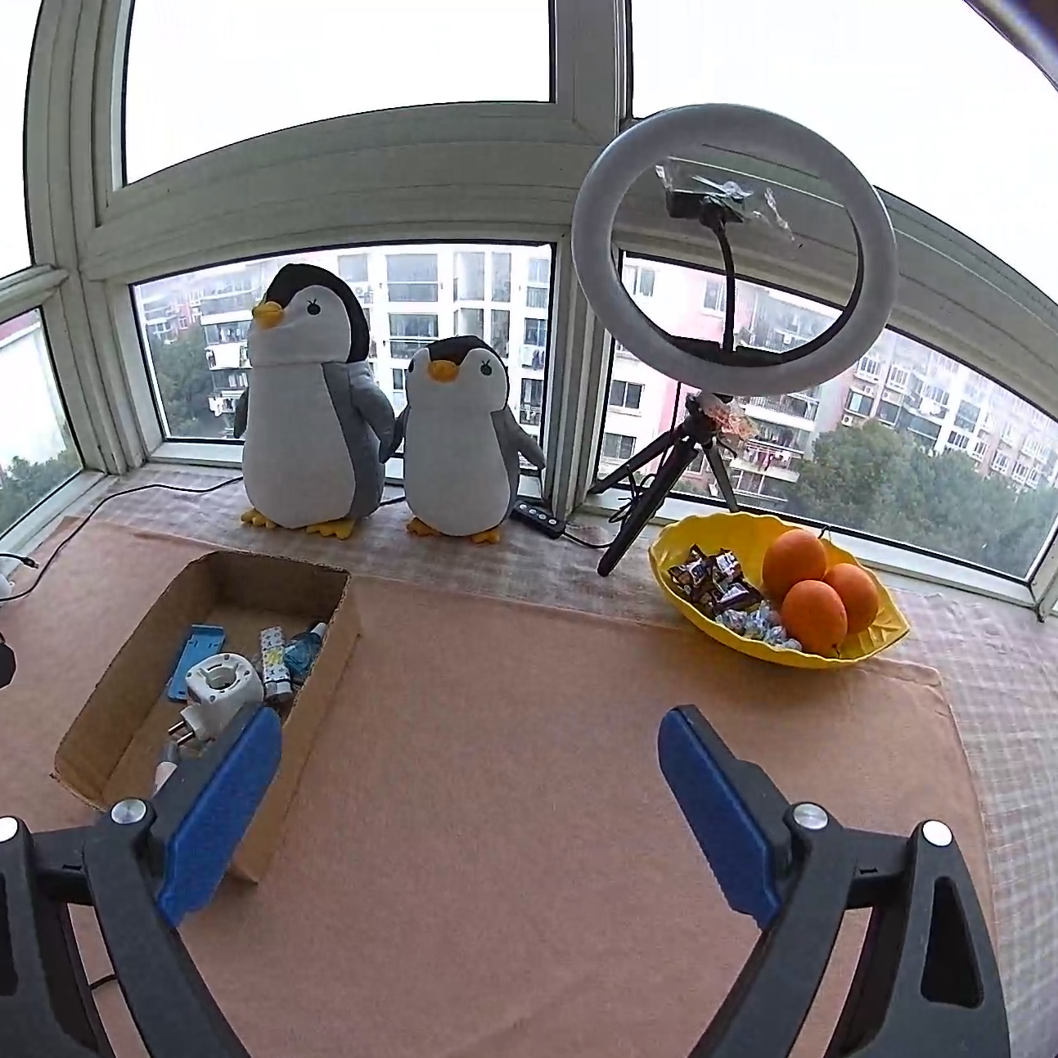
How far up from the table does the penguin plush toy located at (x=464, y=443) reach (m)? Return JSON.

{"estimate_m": 0.201}

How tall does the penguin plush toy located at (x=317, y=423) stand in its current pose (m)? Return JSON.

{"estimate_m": 0.274}

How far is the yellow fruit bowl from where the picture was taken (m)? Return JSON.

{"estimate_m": 0.527}

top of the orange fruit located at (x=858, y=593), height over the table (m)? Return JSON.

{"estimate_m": 0.067}

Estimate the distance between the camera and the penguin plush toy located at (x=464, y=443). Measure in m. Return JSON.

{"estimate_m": 0.493}

